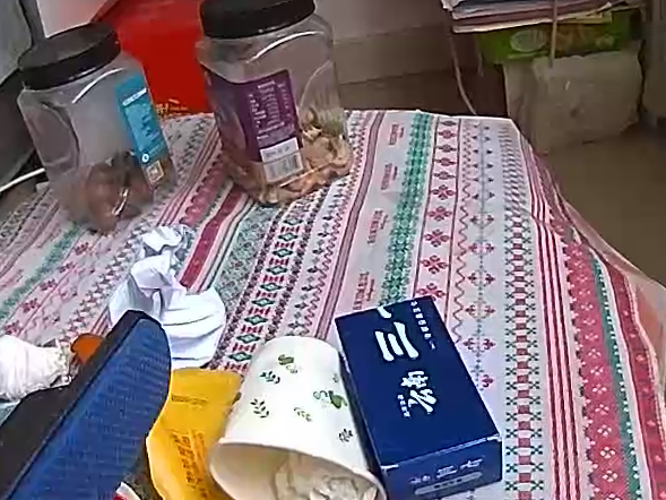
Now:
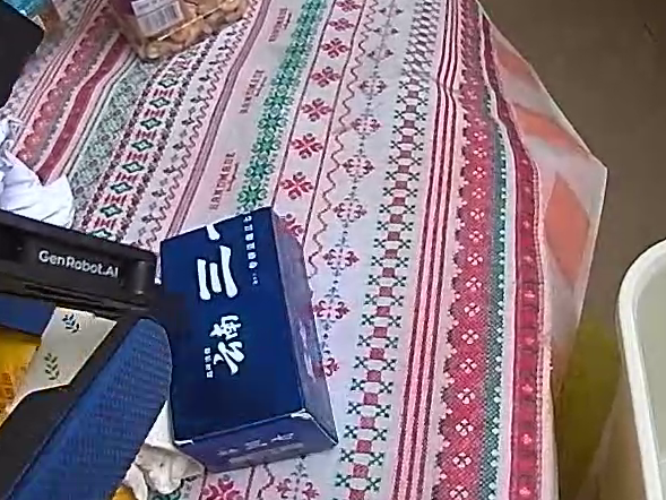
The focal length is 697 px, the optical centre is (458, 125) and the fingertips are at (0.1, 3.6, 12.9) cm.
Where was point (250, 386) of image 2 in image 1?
[445, 421]
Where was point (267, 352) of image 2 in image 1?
[457, 396]
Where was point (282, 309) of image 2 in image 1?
[458, 364]
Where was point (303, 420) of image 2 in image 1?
[492, 445]
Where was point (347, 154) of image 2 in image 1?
[470, 269]
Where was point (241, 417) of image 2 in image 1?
[436, 444]
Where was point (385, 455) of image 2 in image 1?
[544, 481]
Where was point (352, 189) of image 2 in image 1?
[479, 295]
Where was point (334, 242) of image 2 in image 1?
[471, 333]
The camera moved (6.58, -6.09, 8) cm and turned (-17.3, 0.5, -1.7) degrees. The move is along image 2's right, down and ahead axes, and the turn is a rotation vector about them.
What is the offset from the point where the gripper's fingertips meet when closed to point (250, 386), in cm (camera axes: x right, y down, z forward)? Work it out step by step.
In image 1: (445, 421)
Lens distortion: large, but it mostly cancels out here
With the camera's turn undone = (445, 421) rotated by (17.3, -0.5, 1.7) degrees = (435, 194)
Disparity in y = 194 - 386 = -192 px
Pixels from centre = 194 - 125 = 69 px
Depth = (focal length * move down - pixels from centre * move ahead) / disparity = (697 * (-6.09) - 69 * 8) / (-192) = (-4244.73 - 552) / (-192) = -4796.73 / (-192) = 25.0 cm
Right of the camera ≈ -8.1 cm
Down from the camera ≈ 10.1 cm
From the fingertips = (right, down, depth) - fingertips = (-8.1, 10.1, 25.0) - (0.1, 3.6, 12.9) = (-8.2, 6.5, 12.1) cm
Is that point where the fingertips would close? no
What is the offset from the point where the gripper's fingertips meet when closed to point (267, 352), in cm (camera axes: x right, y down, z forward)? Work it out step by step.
In image 1: (457, 396)
Lens distortion: large, but it mostly cancels out here
With the camera's turn undone = (457, 396) rotated by (17.3, -0.5, 1.7) degrees = (447, 173)
Disparity in x = 447 - 267 = 180 px
Pixels from centre = 447 - 458 = -11 px
Depth = (focal length * move right - pixels from centre * move ahead) / disparity = (697 * 6.58 - (-11) * 8) / 180 = (4586.26 - (-88)) / 180 = 4674.26 / 180 = 26.0 cm
Right of the camera ≈ -7.6 cm
Down from the camera ≈ 9.0 cm
From the fingertips = (right, down, depth) - fingertips = (-7.6, 9.0, 26.0) - (0.1, 3.6, 12.9) = (-7.7, 5.4, 13.1) cm
Is that point where the fingertips would close? no
